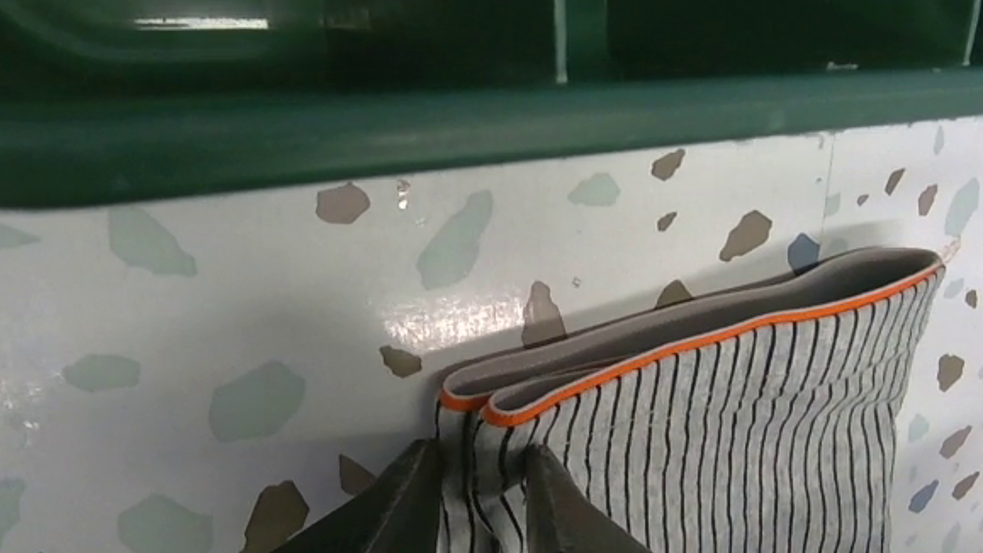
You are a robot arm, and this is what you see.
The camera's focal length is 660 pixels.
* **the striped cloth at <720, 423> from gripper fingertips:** 75 mm
